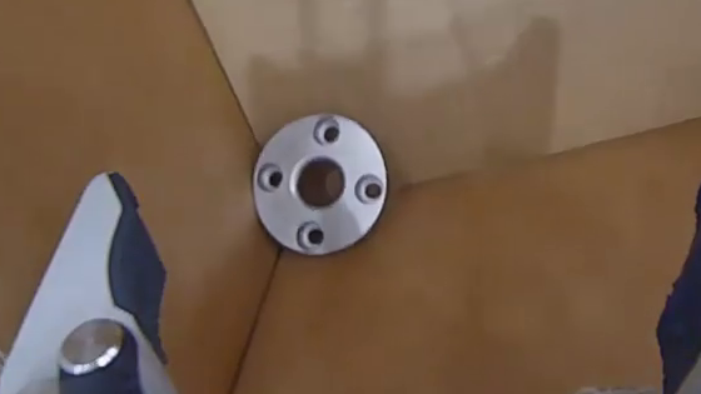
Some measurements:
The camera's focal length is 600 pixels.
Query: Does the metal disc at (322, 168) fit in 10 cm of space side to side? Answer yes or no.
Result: Yes
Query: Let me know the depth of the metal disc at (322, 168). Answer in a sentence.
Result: Along the camera's viewing axis, the metal disc at (322, 168) is 25.0 cm out.
